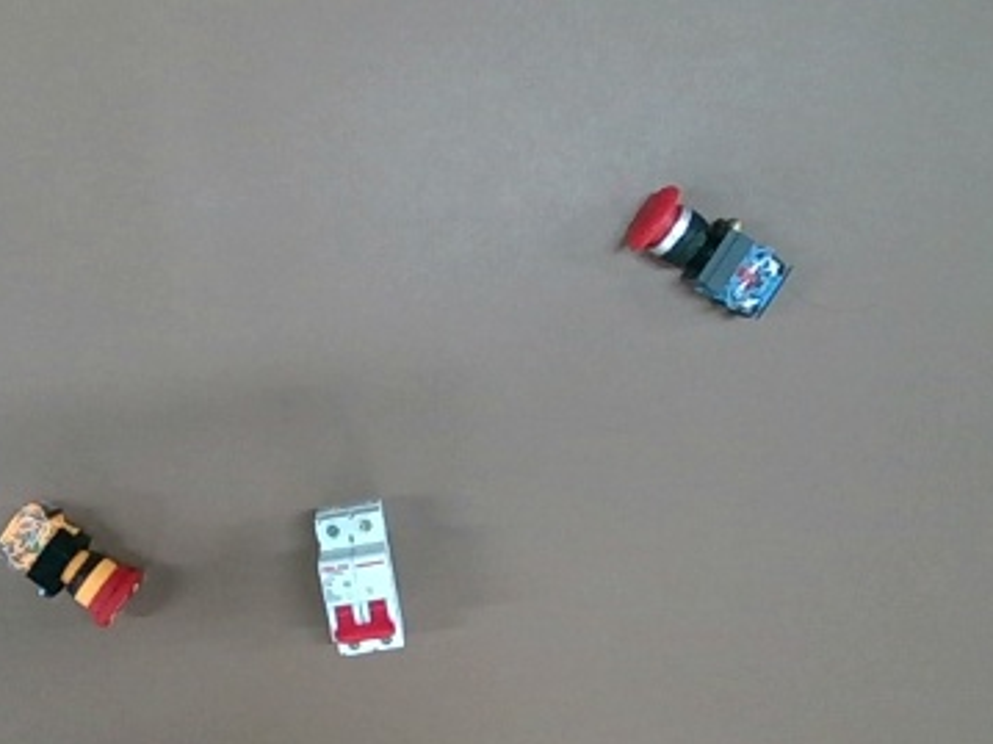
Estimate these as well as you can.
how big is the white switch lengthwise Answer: approx. 7.7 centimetres
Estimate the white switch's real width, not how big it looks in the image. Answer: approx. 3.7 centimetres
